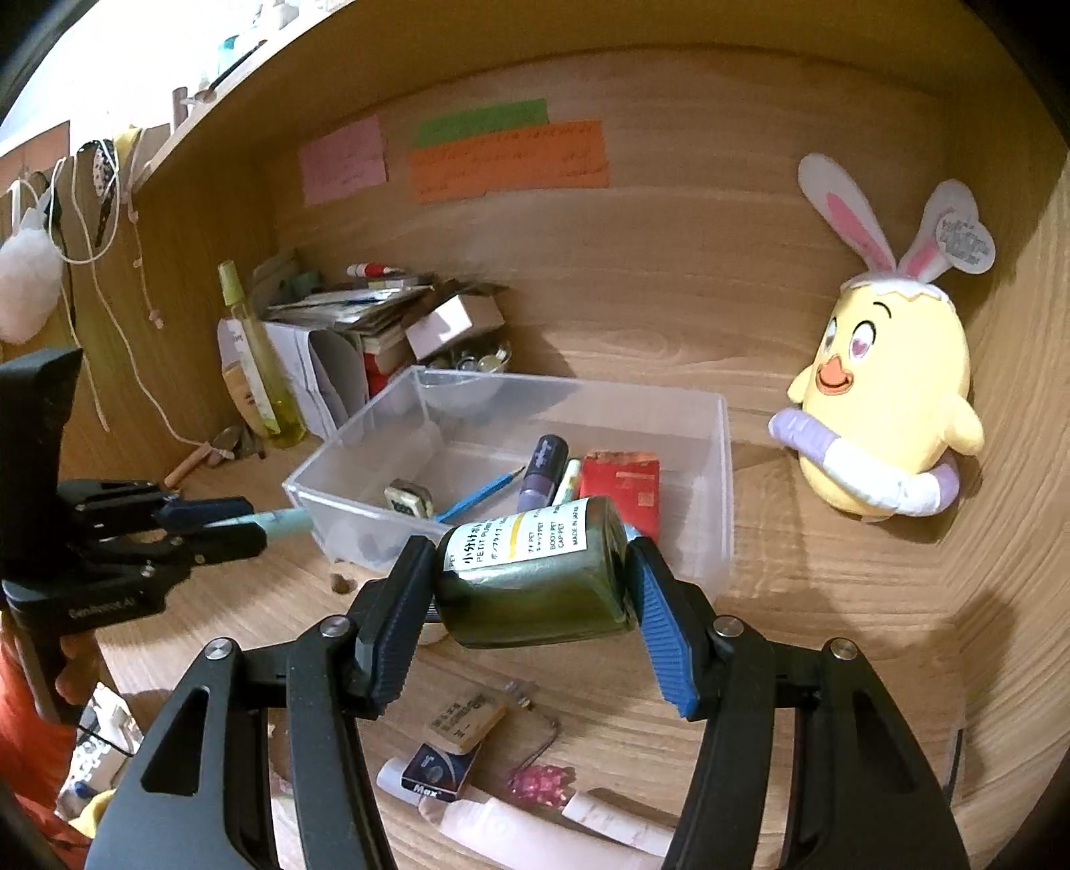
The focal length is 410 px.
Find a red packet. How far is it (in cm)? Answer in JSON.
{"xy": [629, 478], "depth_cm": 27.7}
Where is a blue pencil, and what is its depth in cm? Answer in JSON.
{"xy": [503, 481], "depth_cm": 31.9}
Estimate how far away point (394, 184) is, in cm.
37.2
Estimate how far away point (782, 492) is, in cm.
28.2
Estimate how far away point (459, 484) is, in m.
0.337
